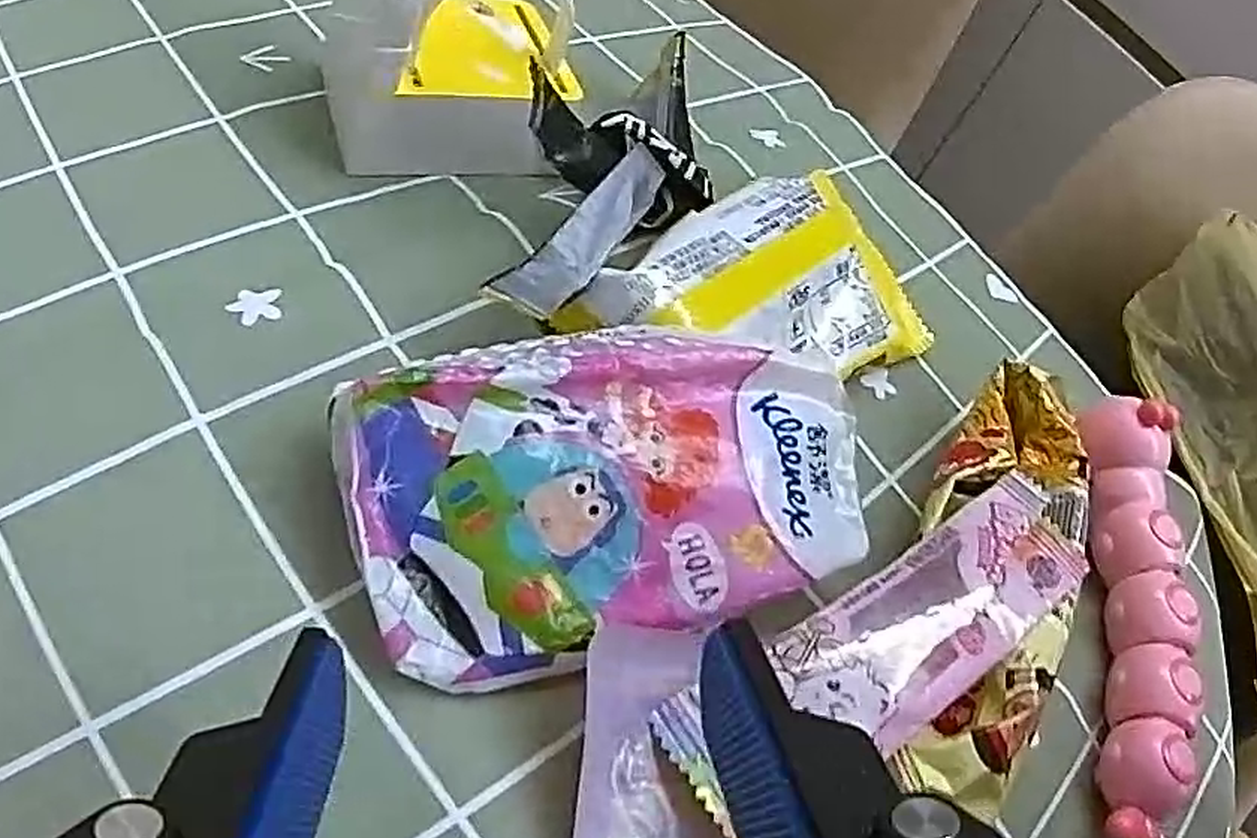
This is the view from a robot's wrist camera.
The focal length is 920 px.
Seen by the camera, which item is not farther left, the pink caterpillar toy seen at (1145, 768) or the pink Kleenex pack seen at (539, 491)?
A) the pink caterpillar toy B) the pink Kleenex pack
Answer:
A
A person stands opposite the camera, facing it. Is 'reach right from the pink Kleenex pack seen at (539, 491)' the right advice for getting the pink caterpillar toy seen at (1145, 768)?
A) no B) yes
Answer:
A
